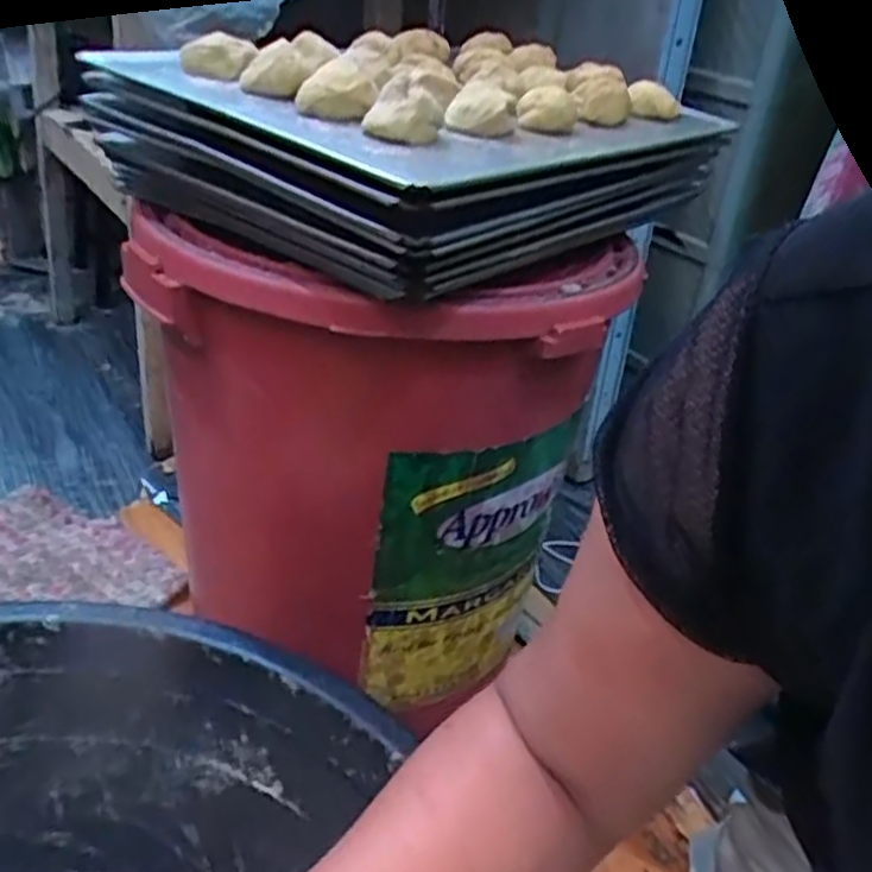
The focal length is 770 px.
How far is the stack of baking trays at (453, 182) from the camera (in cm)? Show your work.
Edge pixels: (82, 104), (709, 178)
Physical size ≈ 48.8 cm
Apparent size = sqrt((709 - 82)^2 + (178 - 104)^2) = 631 px
Depth = focal length * physical size / apparent size = 770 * 48.8 / 631 = 59.5 cm
